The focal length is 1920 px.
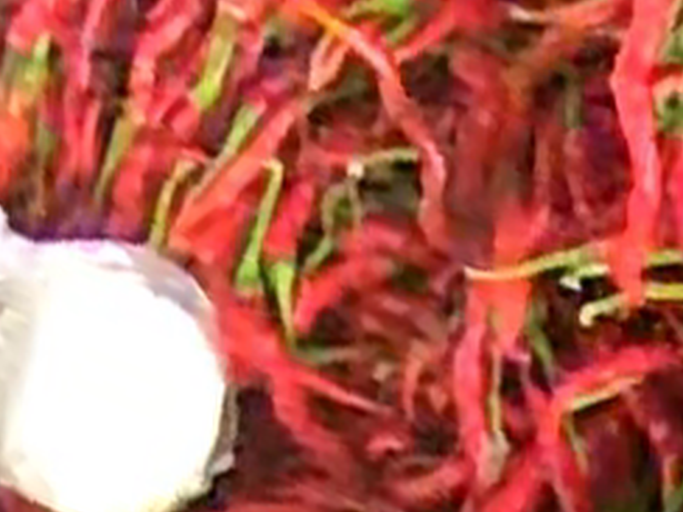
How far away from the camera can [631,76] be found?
1.765 feet

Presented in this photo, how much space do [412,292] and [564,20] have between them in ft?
0.403

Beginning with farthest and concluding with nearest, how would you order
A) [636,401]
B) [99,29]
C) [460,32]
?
[99,29] > [460,32] > [636,401]

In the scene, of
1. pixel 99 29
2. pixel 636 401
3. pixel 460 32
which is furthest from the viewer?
pixel 99 29

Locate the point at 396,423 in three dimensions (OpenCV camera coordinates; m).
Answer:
(0.019, 0.059, 0.671)

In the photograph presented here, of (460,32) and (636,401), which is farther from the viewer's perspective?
(460,32)

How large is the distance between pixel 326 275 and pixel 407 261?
0.045 metres

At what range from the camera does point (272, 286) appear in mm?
723

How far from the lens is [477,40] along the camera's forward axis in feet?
2.282

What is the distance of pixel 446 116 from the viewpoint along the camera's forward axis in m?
0.715

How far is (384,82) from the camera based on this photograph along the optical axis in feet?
2.237

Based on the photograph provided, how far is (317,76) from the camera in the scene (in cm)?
73.3

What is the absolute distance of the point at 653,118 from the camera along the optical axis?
535 mm

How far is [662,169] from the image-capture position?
0.544 metres

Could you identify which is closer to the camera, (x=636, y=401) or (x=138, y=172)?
(x=636, y=401)

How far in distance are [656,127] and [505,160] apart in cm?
15.1

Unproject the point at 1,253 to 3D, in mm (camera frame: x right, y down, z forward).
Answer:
(-124, -1, 707)

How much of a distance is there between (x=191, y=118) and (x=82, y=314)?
0.111 metres

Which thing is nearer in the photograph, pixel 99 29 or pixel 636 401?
pixel 636 401

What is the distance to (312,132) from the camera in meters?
0.724

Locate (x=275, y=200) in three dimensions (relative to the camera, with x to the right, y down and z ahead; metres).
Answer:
(-0.025, -0.021, 0.729)

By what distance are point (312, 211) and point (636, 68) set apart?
0.217 m

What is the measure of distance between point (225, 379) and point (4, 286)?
0.285 ft
